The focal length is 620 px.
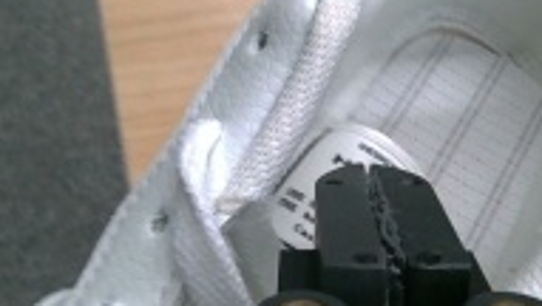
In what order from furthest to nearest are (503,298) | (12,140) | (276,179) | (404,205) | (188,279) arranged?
(12,140)
(276,179)
(188,279)
(404,205)
(503,298)

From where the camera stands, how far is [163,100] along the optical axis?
0.203 metres

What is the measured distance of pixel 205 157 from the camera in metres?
0.142

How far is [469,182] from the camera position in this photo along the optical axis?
0.168m

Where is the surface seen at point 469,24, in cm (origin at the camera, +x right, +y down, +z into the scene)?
(5.8, -3.7, 17.9)

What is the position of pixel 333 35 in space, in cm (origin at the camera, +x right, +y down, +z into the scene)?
(1.4, -2.6, 14.1)

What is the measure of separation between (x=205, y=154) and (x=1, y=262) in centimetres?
77.1

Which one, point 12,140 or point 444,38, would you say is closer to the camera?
point 444,38

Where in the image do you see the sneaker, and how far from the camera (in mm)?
(500, 55), 177 mm

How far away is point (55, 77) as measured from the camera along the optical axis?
950 mm

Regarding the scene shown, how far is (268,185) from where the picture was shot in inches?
5.80

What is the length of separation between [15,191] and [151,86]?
2.409 ft

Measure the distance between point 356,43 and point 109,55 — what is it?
86mm

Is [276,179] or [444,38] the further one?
[444,38]

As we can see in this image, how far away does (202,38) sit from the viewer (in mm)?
215

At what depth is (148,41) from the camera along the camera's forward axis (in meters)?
0.212

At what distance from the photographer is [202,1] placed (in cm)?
22.1

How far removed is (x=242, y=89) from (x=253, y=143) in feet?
0.046
